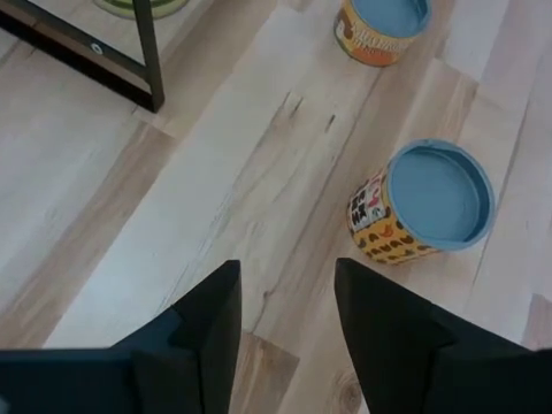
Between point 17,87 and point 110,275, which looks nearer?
point 110,275

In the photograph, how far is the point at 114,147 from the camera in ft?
0.77

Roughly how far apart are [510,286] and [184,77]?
27.0 centimetres

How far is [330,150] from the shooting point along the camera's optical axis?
0.27 metres

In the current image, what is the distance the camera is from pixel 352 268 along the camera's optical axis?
0.322 ft

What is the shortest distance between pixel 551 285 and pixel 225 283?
0.925 feet

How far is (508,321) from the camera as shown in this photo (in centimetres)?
25.8

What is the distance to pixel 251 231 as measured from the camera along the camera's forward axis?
0.24 m

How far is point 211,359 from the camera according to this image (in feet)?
0.21

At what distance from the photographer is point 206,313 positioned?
0.232 ft

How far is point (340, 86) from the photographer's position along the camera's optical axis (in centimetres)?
28.6

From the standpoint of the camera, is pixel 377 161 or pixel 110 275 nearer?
pixel 110 275

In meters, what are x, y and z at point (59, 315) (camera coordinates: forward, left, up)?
(0.199, 0.121, -0.061)

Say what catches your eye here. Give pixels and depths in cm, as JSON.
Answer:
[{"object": "worktop", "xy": [55, 219], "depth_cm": 21.3}]

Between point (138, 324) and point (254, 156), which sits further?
point (254, 156)

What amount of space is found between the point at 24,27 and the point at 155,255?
7.23 inches

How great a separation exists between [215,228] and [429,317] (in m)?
0.18

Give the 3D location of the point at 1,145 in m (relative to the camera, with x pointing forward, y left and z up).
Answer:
(0.219, 0.170, 0.038)
